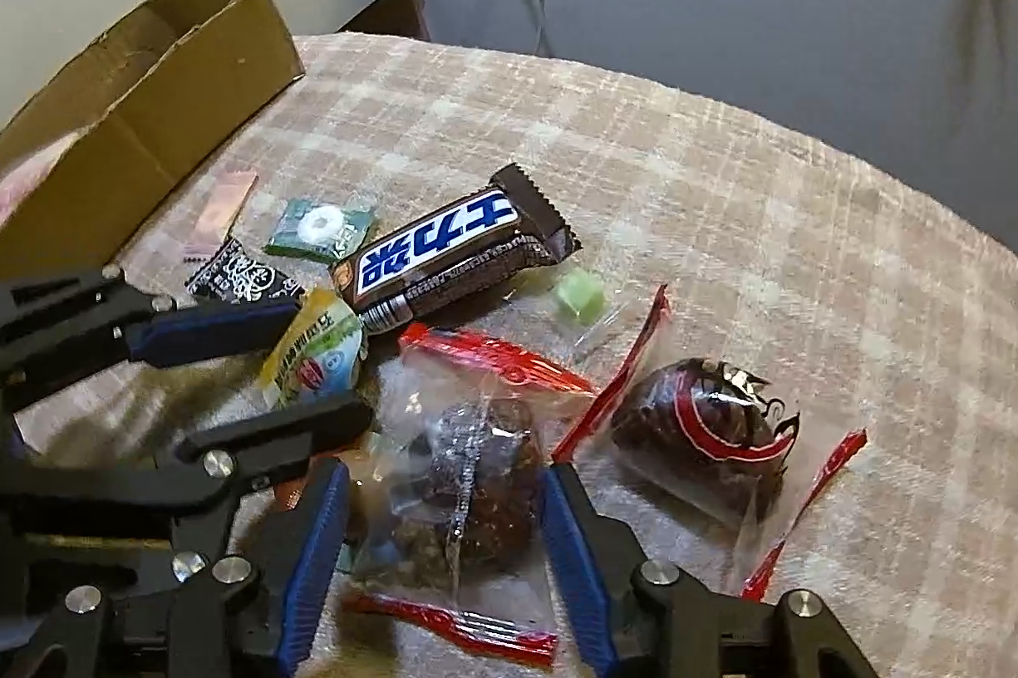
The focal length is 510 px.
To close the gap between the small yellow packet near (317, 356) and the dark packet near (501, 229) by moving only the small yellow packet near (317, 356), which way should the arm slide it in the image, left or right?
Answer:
right
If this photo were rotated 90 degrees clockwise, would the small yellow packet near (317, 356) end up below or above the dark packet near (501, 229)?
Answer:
above
